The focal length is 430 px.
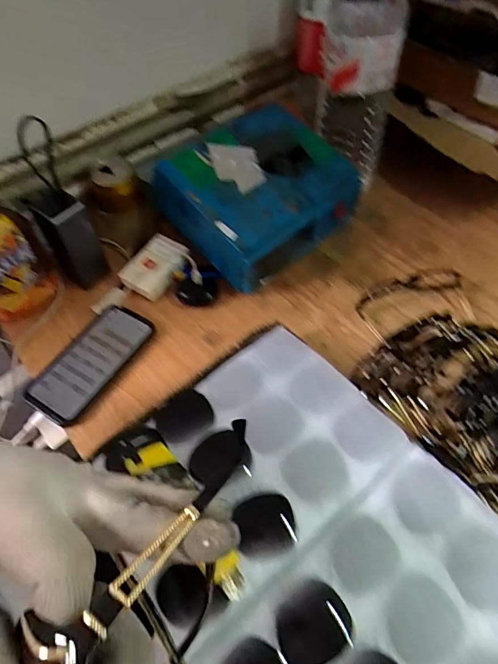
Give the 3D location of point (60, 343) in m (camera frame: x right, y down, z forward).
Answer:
(-0.246, 0.014, 0.555)

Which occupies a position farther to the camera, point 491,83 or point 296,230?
point 491,83

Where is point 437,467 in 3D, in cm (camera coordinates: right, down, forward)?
(17.7, 12.7, 40.4)

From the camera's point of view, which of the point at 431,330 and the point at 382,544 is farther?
the point at 431,330

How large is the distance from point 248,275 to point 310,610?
14.54 inches

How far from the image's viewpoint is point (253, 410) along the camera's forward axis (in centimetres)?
43.5

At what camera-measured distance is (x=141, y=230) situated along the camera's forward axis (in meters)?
0.631

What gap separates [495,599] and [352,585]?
0.109m

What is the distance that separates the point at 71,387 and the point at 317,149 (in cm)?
46.2

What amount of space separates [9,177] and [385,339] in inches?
20.06

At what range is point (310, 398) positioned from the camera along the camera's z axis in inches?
17.17

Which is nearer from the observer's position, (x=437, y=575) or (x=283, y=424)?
(x=437, y=575)

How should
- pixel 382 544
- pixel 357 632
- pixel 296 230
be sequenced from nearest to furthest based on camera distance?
pixel 357 632 → pixel 382 544 → pixel 296 230

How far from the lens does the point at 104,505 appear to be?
188mm

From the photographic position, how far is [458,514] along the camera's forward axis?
1.243 feet

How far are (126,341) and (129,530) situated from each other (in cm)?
37.8

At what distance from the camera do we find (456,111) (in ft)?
2.198

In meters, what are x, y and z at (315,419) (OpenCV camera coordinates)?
(0.066, 0.087, 0.426)

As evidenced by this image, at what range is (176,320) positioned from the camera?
1.877 feet

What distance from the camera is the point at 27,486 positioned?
0.580 feet

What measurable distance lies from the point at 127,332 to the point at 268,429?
0.770 feet

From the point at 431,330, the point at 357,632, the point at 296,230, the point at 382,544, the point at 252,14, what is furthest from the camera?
the point at 252,14

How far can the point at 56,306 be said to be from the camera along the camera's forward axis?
0.585 m
